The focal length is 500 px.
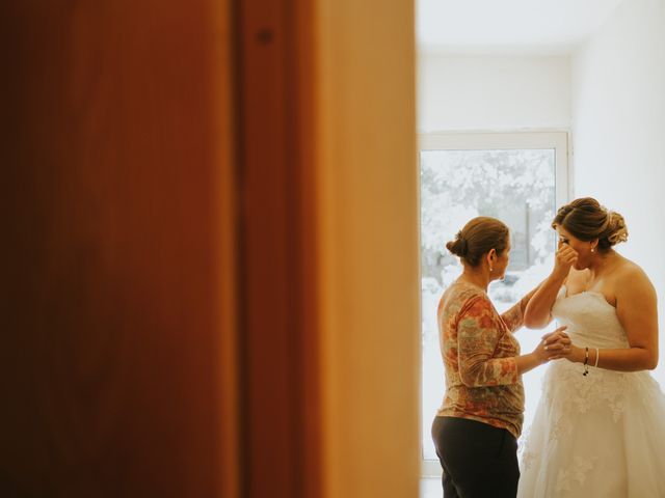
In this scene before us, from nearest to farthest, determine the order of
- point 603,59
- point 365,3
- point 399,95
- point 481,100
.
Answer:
point 365,3 < point 399,95 < point 603,59 < point 481,100

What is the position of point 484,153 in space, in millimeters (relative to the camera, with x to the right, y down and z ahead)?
(1083, -684, 3570)

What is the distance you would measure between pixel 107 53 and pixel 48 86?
48 mm

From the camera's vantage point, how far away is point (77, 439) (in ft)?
1.11

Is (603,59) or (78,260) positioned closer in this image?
(78,260)

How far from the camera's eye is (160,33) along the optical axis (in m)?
0.32

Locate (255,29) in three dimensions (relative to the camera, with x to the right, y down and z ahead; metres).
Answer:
(-0.05, -0.14, 0.33)

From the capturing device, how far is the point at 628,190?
2.68 metres

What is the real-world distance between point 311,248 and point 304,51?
0.42 feet

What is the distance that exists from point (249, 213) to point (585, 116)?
3464 millimetres

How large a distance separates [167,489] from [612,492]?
6.76ft

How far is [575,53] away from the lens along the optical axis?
3.38 metres

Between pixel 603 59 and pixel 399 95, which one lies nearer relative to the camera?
pixel 399 95

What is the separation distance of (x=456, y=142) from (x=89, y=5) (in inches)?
135

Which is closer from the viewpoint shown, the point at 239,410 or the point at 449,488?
the point at 239,410

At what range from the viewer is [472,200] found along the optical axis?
359 cm

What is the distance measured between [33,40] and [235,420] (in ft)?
0.95

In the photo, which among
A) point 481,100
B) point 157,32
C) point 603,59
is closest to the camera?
point 157,32

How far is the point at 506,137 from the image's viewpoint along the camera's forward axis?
352cm

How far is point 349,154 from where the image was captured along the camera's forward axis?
15.4 inches

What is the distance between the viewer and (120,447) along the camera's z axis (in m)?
0.33

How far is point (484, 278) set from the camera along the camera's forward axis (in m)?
1.78

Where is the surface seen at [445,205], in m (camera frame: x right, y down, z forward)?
(0.81, -0.31, 3.60)
